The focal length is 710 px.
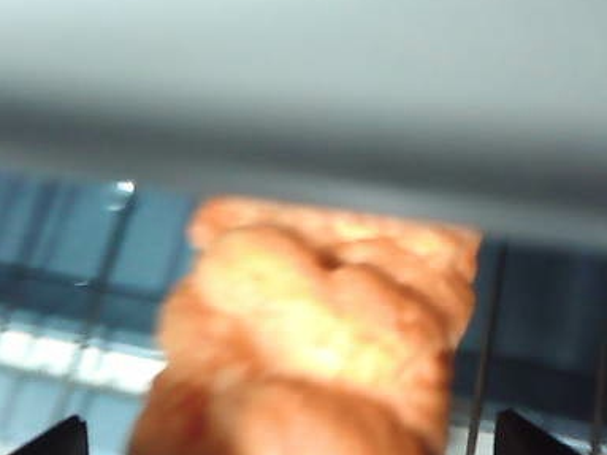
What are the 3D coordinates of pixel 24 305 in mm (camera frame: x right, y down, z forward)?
(-89, 25, 225)

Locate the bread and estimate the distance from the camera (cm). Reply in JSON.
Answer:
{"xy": [301, 428], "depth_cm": 10.3}

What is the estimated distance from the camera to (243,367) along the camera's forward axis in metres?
0.109

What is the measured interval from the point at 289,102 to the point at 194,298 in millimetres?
39

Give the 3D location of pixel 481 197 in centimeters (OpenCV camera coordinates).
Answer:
(2.5, -0.4, 10.1)

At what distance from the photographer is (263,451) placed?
0.102 m

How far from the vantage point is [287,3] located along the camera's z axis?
85mm

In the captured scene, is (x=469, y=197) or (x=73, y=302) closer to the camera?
(x=469, y=197)

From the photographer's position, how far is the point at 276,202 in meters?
0.113

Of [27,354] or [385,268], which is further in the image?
[27,354]

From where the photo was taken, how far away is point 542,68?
0.274 ft

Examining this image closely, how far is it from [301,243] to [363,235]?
0.010 metres

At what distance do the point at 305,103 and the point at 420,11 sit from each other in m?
0.020

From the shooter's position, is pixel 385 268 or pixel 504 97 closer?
pixel 504 97

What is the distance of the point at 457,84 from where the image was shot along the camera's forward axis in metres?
0.088

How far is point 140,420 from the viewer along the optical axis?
11.2 centimetres

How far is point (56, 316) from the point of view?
221 millimetres

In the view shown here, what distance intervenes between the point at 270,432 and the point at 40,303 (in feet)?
0.476
